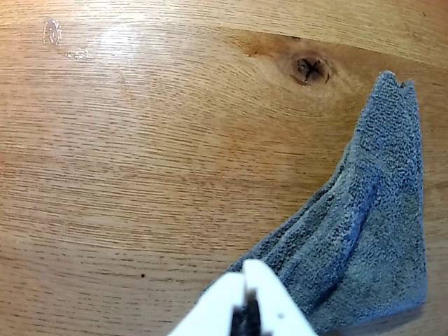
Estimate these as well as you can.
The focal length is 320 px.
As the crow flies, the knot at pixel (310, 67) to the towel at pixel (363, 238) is 8.1 cm.
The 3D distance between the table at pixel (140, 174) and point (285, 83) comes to 7.4 cm.
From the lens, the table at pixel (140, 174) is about 11.9 cm away.
